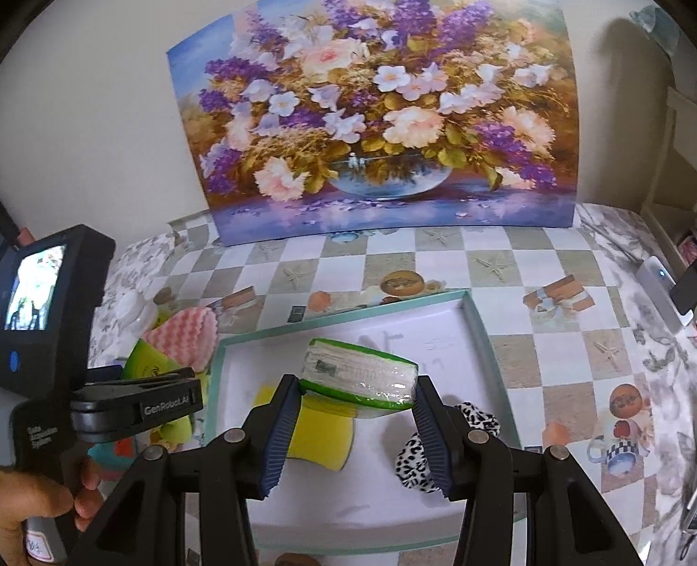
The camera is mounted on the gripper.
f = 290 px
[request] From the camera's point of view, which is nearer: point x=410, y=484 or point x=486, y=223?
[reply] Point x=410, y=484.
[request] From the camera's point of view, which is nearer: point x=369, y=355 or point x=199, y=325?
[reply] Point x=369, y=355.
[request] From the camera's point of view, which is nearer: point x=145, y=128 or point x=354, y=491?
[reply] Point x=354, y=491.
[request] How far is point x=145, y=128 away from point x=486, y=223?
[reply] 67.9 cm.
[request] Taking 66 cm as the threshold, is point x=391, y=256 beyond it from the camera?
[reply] No.
